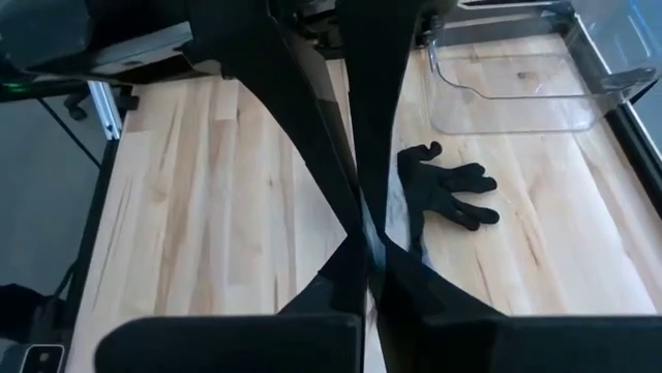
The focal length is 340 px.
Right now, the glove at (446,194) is 12.4 inches from the gripper tips.
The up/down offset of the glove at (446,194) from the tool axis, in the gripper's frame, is 3.6 inches down.
